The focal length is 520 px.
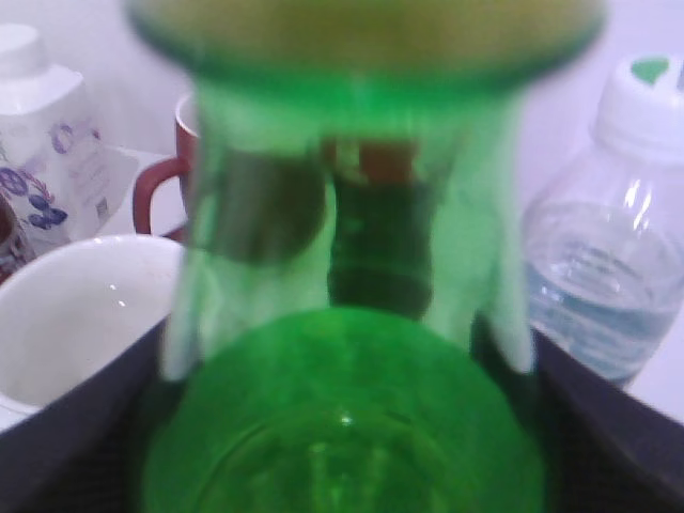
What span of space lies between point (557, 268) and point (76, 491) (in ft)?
0.50

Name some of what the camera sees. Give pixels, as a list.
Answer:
- water bottle (609, 267)

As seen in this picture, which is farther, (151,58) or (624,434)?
(151,58)

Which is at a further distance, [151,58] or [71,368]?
[151,58]

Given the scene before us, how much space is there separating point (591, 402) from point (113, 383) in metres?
0.07

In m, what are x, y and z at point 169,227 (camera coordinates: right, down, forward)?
(-0.107, -0.006, 0.320)

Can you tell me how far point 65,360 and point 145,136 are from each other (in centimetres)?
23.3

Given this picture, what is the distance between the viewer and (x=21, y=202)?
305mm

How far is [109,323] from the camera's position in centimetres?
21.7

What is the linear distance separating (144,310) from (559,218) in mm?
163

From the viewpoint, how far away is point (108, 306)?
0.22 meters

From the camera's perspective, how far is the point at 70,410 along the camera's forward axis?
0.08 m

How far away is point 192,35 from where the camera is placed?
339 millimetres

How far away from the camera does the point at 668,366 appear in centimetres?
23.9

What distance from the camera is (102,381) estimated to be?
0.09m

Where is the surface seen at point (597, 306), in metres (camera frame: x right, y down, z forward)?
(0.081, 0.022, 0.169)

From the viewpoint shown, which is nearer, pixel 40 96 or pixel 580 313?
pixel 580 313

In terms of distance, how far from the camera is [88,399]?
82 millimetres
